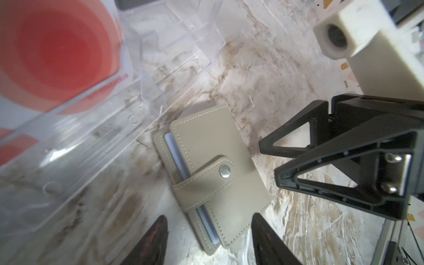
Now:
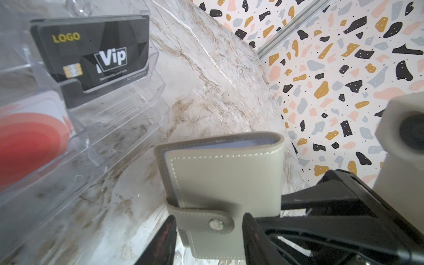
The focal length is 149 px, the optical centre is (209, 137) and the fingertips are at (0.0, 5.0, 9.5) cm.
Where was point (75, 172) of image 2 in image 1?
[129, 112]
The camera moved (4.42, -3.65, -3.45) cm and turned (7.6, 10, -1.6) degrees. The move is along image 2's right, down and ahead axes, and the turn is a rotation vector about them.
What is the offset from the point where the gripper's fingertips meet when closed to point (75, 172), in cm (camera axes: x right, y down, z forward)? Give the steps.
Match in image 1: (129, 112)
Lens distortion: small, but non-square pixels can throw off triangulation
Estimated depth ≈ 14.3 cm
Right of the camera ≈ -12.9 cm
Down from the camera ≈ 3.1 cm
From the fingertips = (right, down, depth) - fingertips = (-12.9, 3.1, 14.3) - (0.0, 5.0, 9.5) = (-12.9, -1.9, 4.8) cm
Would closing now pinch that exact spot? no
